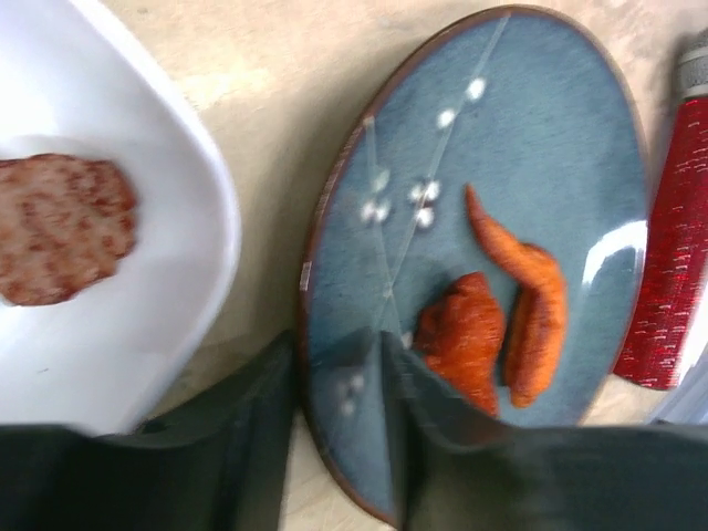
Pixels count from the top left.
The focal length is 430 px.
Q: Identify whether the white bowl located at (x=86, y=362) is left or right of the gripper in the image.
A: Left.
